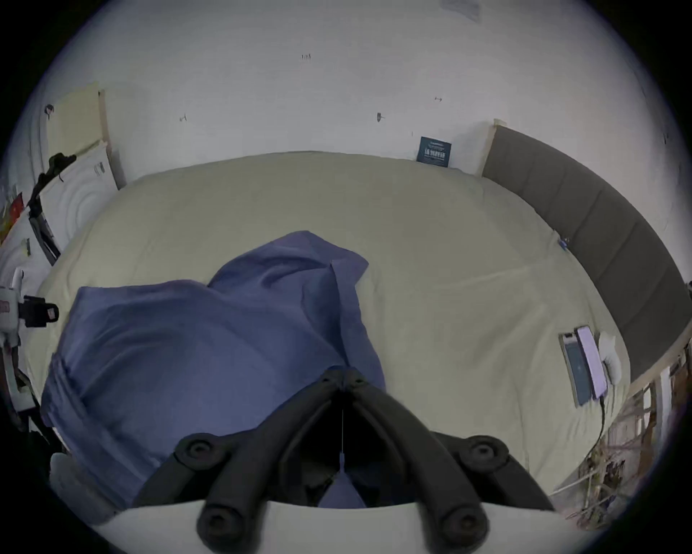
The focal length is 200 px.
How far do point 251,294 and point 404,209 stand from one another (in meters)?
0.36

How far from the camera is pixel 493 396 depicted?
176mm

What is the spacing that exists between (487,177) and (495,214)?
0.52 metres

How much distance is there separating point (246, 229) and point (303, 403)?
1.124 ft

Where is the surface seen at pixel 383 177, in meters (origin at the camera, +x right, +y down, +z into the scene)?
(0.113, -0.303, 0.570)

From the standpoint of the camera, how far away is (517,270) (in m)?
0.32

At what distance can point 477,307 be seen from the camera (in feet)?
0.85

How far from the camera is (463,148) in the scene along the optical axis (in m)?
0.81

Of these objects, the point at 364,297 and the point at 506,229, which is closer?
the point at 364,297

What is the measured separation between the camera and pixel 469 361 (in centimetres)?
20.7

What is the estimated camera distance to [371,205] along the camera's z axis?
426mm

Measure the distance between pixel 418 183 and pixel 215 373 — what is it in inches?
26.29

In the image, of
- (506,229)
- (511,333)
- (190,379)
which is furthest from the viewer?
(506,229)

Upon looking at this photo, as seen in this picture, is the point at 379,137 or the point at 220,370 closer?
the point at 220,370

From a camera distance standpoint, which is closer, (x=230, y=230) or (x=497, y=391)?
(x=497, y=391)

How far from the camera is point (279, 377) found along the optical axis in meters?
0.17

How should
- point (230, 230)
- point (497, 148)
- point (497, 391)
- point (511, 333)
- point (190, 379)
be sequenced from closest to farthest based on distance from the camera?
point (190, 379), point (497, 391), point (511, 333), point (230, 230), point (497, 148)

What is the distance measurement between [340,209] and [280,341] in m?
0.30

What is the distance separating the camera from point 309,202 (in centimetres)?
41.8

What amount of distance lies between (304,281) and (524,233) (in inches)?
23.17

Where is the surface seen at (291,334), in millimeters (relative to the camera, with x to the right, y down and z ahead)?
(-54, 56, 191)

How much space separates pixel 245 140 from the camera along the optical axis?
756mm

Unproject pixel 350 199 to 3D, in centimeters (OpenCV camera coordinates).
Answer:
(1.1, -17.5, 43.9)
